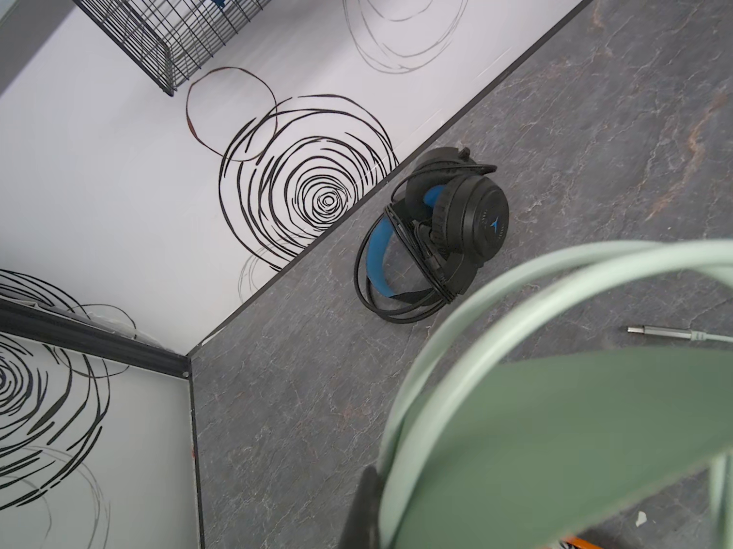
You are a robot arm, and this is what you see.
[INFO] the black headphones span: 23.8 centimetres
